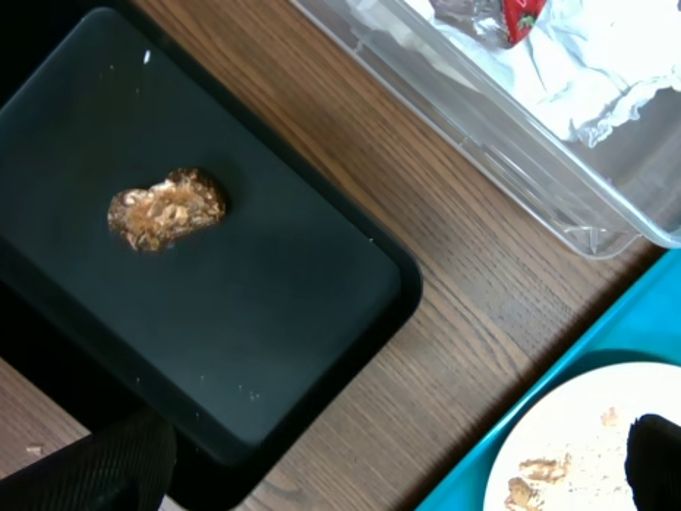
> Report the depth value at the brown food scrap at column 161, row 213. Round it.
About 27 cm
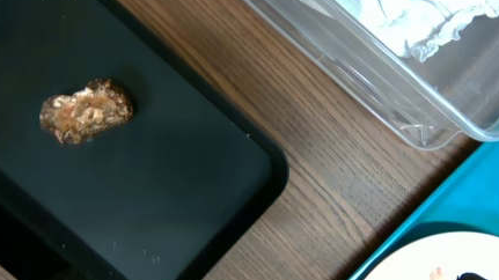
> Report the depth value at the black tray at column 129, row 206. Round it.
About 30 cm
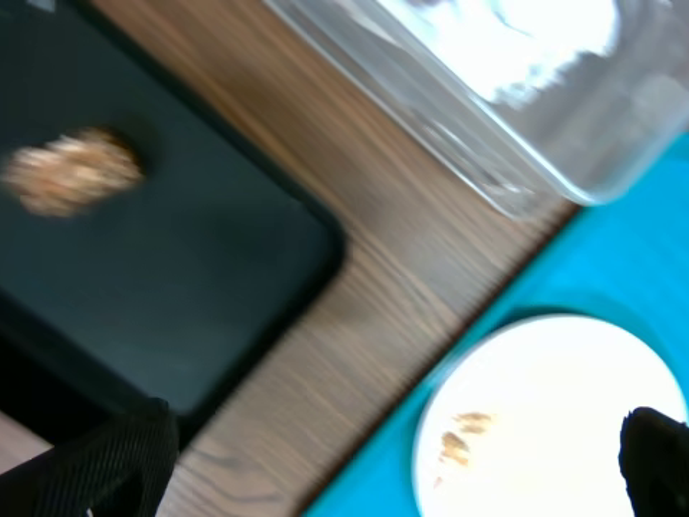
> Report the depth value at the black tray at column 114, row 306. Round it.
About 27 cm
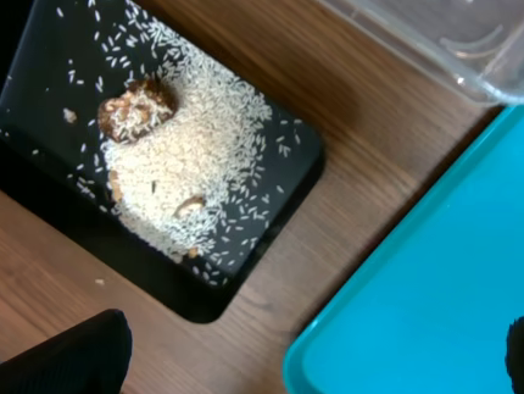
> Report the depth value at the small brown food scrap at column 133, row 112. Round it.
About 29 cm
